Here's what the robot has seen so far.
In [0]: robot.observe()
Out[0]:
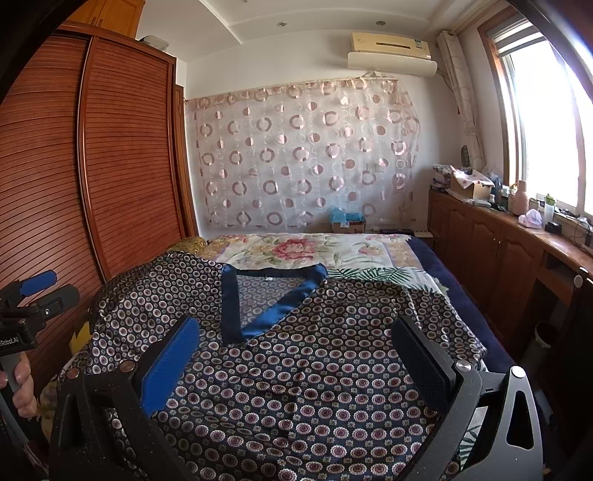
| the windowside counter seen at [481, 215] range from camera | 1.22 metres. |
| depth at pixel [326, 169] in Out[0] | 2.12 metres. |
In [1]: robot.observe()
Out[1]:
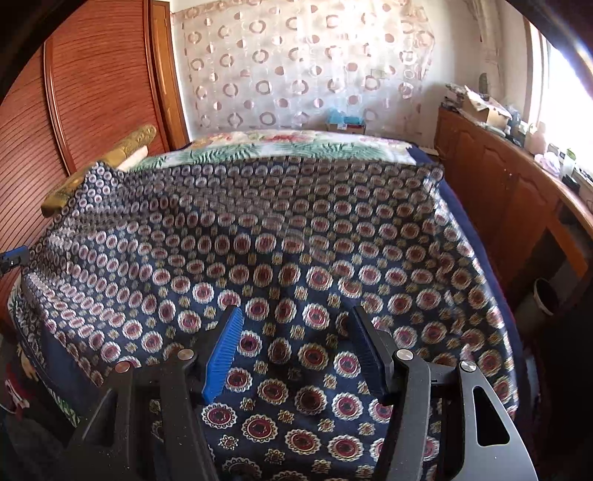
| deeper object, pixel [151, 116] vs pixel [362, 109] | Pixel [362, 109]. |
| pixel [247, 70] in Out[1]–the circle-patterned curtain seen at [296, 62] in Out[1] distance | 0.45 metres. |
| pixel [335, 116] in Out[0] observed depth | 1.90 metres. |
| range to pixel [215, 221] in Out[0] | 2.47 metres. |
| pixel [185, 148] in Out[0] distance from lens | 2.14 metres. |
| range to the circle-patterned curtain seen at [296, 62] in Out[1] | 1.50 metres. |
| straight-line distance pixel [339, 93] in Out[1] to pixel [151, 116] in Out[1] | 1.53 metres. |
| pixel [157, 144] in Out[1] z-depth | 1.14 metres. |
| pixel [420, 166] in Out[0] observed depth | 1.93 metres. |
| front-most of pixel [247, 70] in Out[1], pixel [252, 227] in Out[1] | Pixel [252, 227] in Out[1]. |
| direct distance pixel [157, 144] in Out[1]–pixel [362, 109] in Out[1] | 1.66 metres. |
